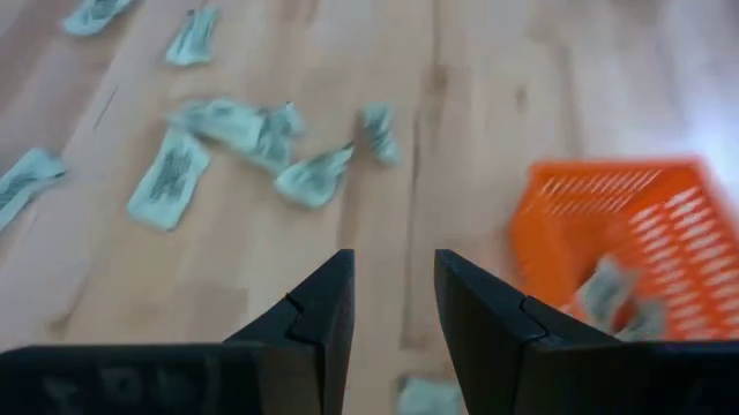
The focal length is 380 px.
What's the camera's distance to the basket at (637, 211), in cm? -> 25 cm
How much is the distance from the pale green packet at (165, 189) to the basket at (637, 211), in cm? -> 30 cm
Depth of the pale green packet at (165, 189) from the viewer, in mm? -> 223 mm
